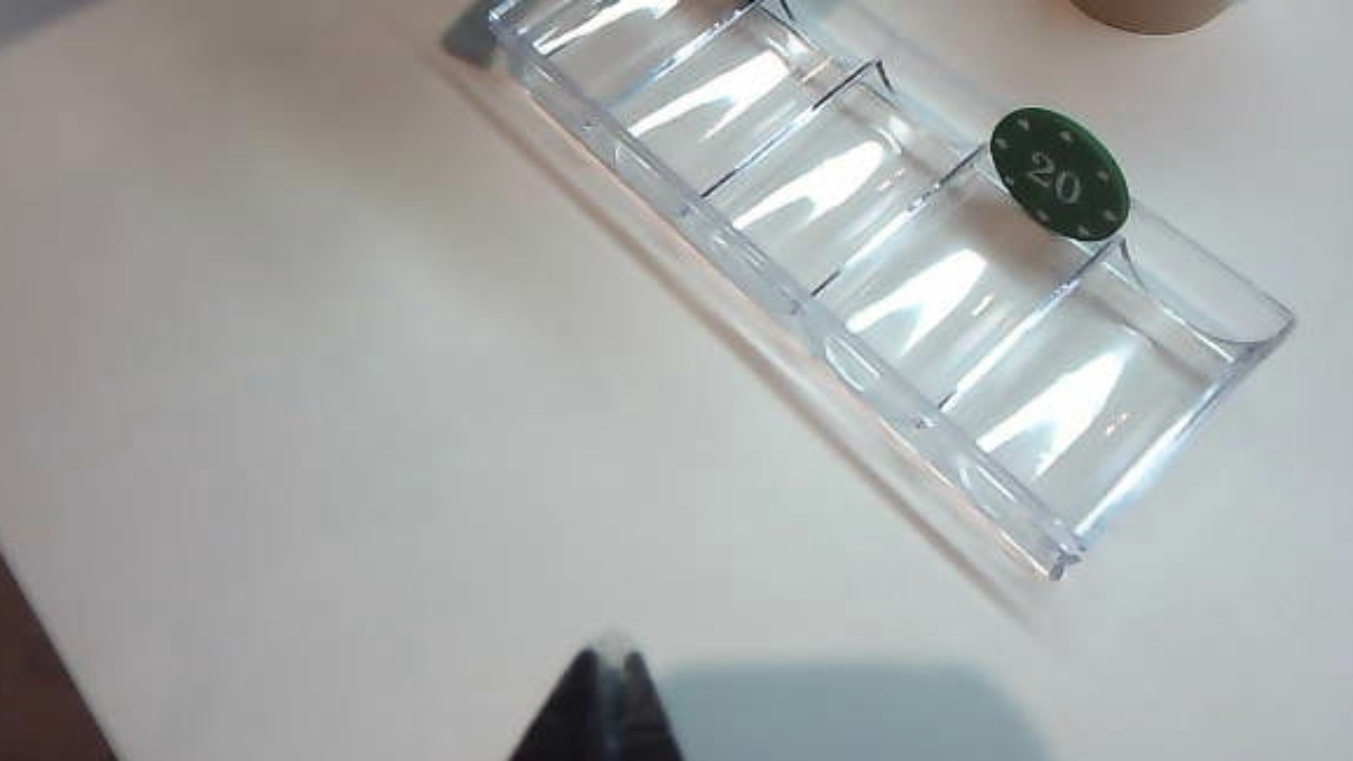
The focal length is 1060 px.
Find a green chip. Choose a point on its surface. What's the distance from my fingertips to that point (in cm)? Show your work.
Where the fingertips would meet: at (609, 654), depth ≈ 9.6 cm
Green chip: at (1056, 167), depth ≈ 25.8 cm
Ahead = object depth - fingertip depth = 25.8 - 9.6 = 16.2 cm
Right of the fingertips ≈ 9.3 cm
Down from the fingertips ≈ -5.5 cm
Total distance = √(ahead² + right² + down²) = √(16.2² + 9.3² + (-5.5)²) = 19.5 cm
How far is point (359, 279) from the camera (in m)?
0.287
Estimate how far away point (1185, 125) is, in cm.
29.1
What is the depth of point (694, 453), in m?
0.255
